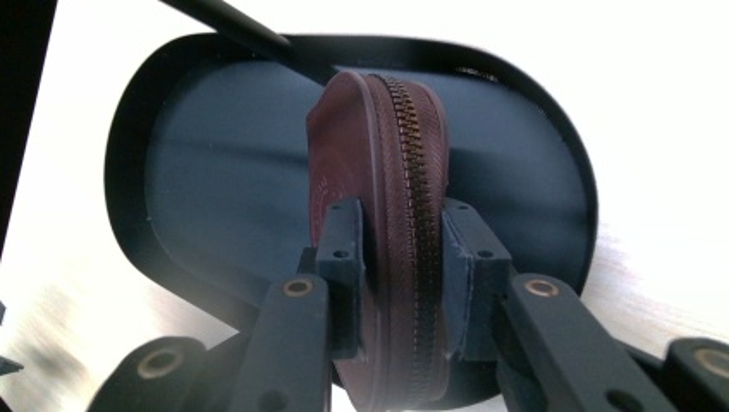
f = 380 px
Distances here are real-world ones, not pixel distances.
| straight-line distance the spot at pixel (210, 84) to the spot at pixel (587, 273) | 24.5 cm |
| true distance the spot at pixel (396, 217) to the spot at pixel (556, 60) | 11.3 cm |
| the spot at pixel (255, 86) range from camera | 23.3 cm |
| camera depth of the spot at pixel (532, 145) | 15.5 cm |
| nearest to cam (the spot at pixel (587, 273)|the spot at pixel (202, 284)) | The spot at pixel (587, 273) |
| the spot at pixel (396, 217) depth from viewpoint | 9.5 cm |
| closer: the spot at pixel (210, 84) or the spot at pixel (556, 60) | The spot at pixel (556, 60) |
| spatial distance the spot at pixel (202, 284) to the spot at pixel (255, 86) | 13.2 cm |
